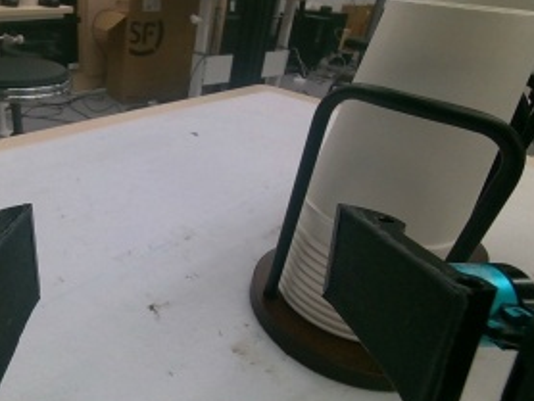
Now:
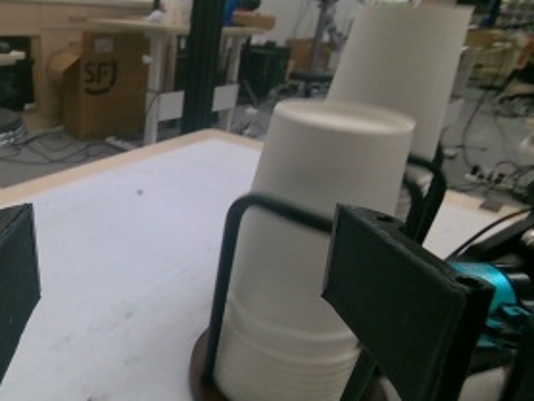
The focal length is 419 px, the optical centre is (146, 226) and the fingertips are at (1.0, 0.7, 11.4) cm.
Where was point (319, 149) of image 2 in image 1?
[441, 33]
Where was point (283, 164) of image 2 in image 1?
[394, 51]
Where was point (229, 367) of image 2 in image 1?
[299, 281]
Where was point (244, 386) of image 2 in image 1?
[311, 301]
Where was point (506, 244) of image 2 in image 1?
out of view
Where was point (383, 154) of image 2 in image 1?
[516, 44]
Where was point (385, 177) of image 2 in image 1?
[513, 76]
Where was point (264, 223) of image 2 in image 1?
[359, 118]
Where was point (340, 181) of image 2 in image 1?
[460, 71]
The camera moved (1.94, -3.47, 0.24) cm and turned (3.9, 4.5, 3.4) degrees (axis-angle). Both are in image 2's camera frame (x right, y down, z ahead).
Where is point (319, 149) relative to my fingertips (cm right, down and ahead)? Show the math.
Match in image 1: (441, 33)
Lens distortion: small
Corrected for the turn = (441, 33) rotated by (-3.9, -4.5, -3.4) degrees = (377, 60)
Disparity in y = 60 − 149 = -89 px
Pixels from centre = 60 − 226 = -166 px
Depth = (focal length × move down − pixels from centre × move ahead) / disparity = (419 × (-3.47) − (-166) × 0.24) / (-89) = (-1453.93 − (-39.84)) / (-89) = -1414.09 / (-89) = 15.9 cm
Right of the camera = (x − centre x) × depth / focal length = (319 − 146) × 15.9 / 419 = 6.6 cm
Down from the camera = (y − centre y) × depth / focal length = (149 − 226) × 15.9 / 419 = -2.9 cm
From the fingertips = (right, down, depth) − fingertips = (6.6, -2.9, 15.9) − (1.0, 0.7, 11.4) = (5.6, -3.6, 4.5) cm
Between the fingers? no
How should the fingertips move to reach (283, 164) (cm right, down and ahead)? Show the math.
Match in image 1: (394, 51)
Lens distortion: small
Corrected for the turn = (394, 51) rotated by (-3.9, -4.5, -3.4) degrees = (337, 77)
Disparity in y = 77 − 164 = -87 px
Pixels from centre = 77 − 226 = -149 px
Depth = (focal length × move down − pixels from centre × move ahead) / disparity = (419 × (-3.47) − (-149) × 0.24) / (-87) = (-1453.93 − (-35.76)) / (-87) = -1418.17 / (-87) = 16.3 cm
Right of the camera = (x − centre x) × depth / focal length = (283 − 146) × 16.3 / 419 = 5.3 cm
Down from the camera = (y − centre y) × depth / focal length = (164 − 226) × 16.3 / 419 = -2.4 cm
From the fingertips = (right, down, depth) − fingertips = (5.3, -2.4, 16.3) − (1.0, 0.7, 11.4) = (4.3, -3.1, 4.9) cm
Between the fingers? no
